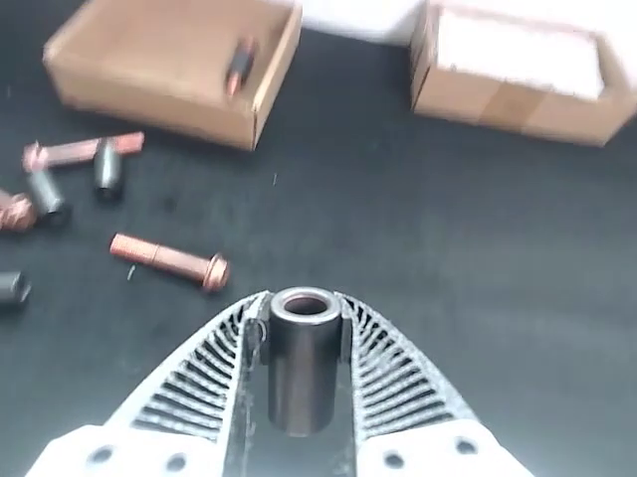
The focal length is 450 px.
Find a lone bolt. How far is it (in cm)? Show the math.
Position in the image: (170, 260)
Edge pixels: (110, 250), (228, 276)
Apparent span = sqrt((228 - 110)^2 + (276 - 250)^2) = 121 px
True span ≈ 8.0 cm
Depth = focal length * true span / apparent span = 450 * 8.0 / 121 = 29.8 cm
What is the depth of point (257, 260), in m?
0.32
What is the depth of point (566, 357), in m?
0.30
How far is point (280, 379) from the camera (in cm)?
12.5
